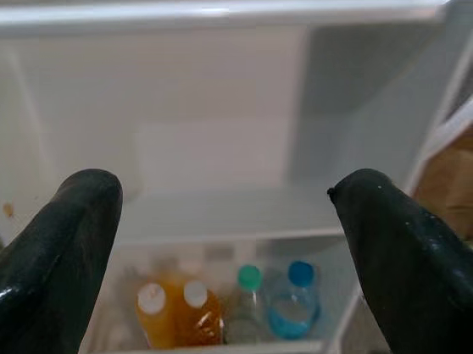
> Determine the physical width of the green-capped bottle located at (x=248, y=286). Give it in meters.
0.044 m.
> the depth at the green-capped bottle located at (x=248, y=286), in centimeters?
42.9 cm.
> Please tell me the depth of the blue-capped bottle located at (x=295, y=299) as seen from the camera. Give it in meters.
0.424 m.
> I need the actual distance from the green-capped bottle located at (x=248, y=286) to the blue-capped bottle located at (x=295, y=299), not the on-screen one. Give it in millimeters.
60 mm.
